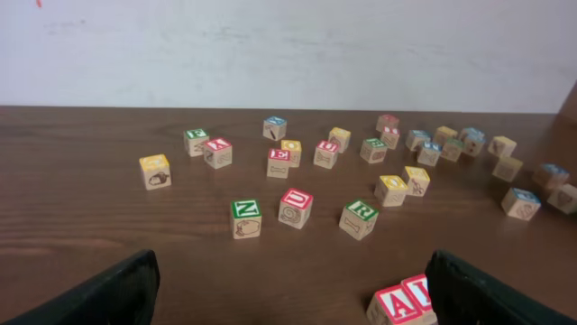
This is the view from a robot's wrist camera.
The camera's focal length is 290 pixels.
distance from camera to point (16, 257) = 264mm.
camera range to point (148, 36) = 504mm.
point (237, 99) depth = 603mm.
viewer distance to point (221, 249) = 300mm.
point (551, 134) depth = 707mm.
depth at point (334, 91) = 647mm.
straight-line distance point (551, 134) to point (221, 249) = 832mm.
true distance point (167, 134) to point (16, 257) = 259mm.
